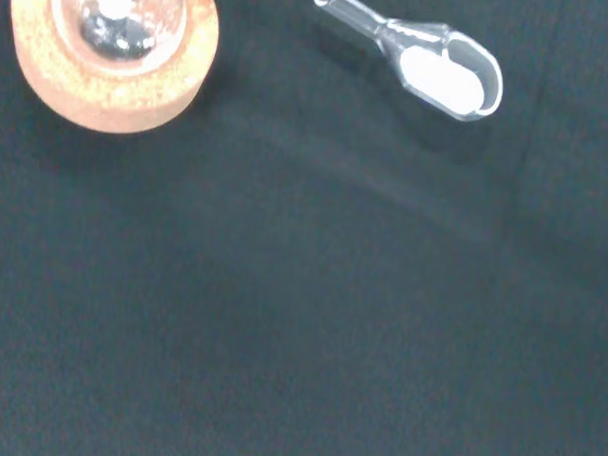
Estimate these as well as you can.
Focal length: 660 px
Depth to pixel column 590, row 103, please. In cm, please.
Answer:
38.3
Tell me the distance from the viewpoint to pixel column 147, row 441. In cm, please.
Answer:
26.8
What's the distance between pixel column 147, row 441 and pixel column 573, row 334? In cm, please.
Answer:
22.2
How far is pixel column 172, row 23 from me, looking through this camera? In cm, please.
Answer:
26.4
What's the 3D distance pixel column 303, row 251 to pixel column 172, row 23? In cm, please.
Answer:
11.4
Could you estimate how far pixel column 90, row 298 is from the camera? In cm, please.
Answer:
27.0
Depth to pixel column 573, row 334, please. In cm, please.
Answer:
35.0
